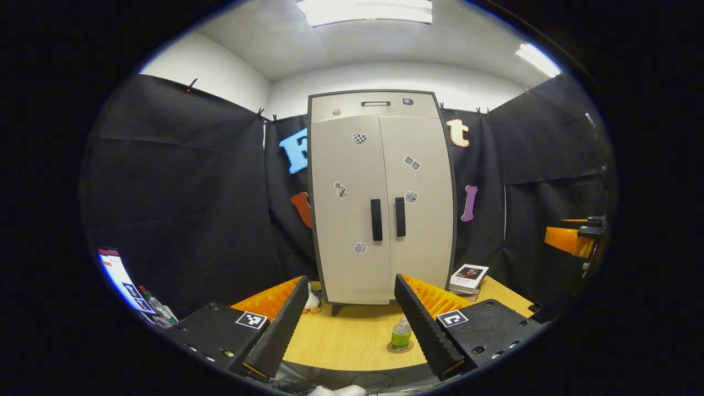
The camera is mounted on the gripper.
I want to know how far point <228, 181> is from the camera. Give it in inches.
32in
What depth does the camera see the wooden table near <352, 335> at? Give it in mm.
466mm
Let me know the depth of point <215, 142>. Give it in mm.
696mm
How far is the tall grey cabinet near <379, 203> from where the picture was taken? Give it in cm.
49cm
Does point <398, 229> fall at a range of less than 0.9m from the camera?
Yes
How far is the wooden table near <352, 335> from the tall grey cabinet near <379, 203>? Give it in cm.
55cm
